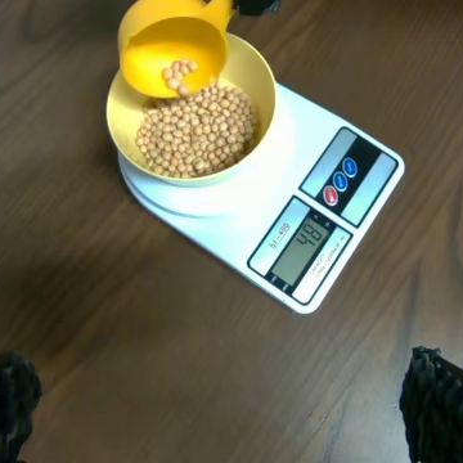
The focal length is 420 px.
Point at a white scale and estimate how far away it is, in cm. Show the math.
Position in the image: (281, 220)
Endpoints: (207, 249), (307, 99)
Apparent size = √((307 − 207)² + (249 − 99)²) = 180 px
Physical size ≈ 15.0 cm
Distance = focal length × physical size ÷ apparent size = 420 × 15.0 ÷ 180 = 35.0 cm
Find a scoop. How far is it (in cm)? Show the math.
Position in the image: (172, 30)
Endpoints: (120, 48), (228, 48)
Apparent size = 228 − 120 = 108 px
Physical size ≈ 6.3 cm
Distance = focal length × physical size ÷ apparent size = 420 × 6.3 ÷ 108 = 24.5 cm
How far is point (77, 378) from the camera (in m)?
0.316
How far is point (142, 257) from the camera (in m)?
0.341
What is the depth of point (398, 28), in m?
0.388
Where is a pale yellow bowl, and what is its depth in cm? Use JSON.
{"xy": [247, 71], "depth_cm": 30.9}
